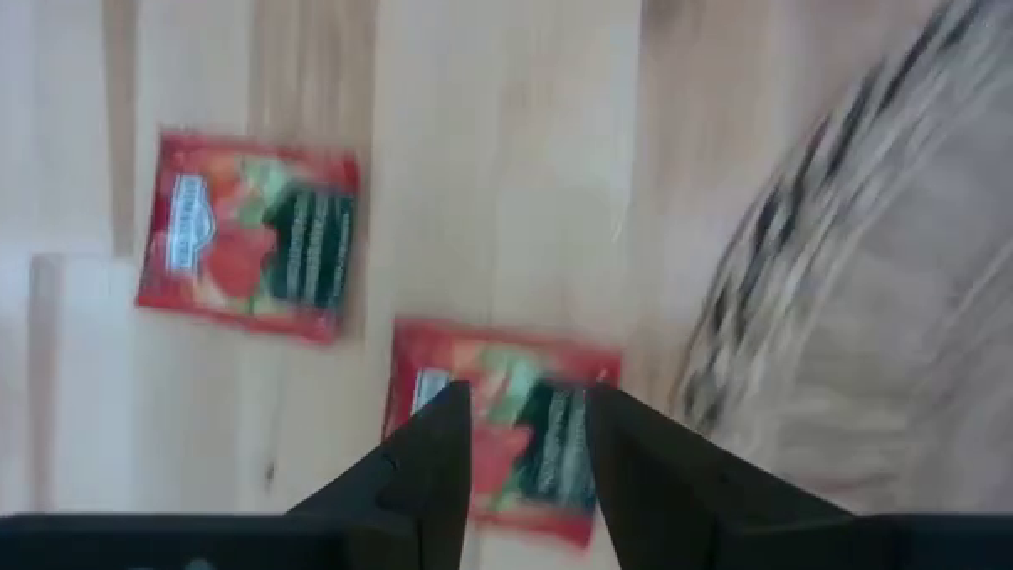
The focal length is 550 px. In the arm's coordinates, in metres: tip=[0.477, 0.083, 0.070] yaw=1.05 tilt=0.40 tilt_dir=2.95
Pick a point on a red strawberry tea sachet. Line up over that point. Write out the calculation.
Red strawberry tea sachet: pixel (252, 216)
Spot straight below the gripper: (537, 365)
Error right in the picture ~ -0.099 m
Error up in the picture ~ 0.050 m
Picture right, in the arm's axes = (cos(yaw), sin(yaw)) = (cos(1.05), sin(1.05)) = (0.498, 0.867)
Picture up, in the arm's axes = (-sin(yaw), cos(yaw)) = (-0.867, 0.498)
Move = error right * picture right + error up * picture up = -0.099 * (0.498, 0.867) + 0.050 * (-0.867, 0.498) = (-0.093, -0.061) m
Target = tip + move = (0.477, 0.083) + (-0.093, -0.061) = (0.384, 0.022) m
Distance to move = sqrt((-0.093)**2 + (-0.061)**2) = 0.111 m
Lined up before the move (within 0.02 m)? 0.111 >= 0.02, so no
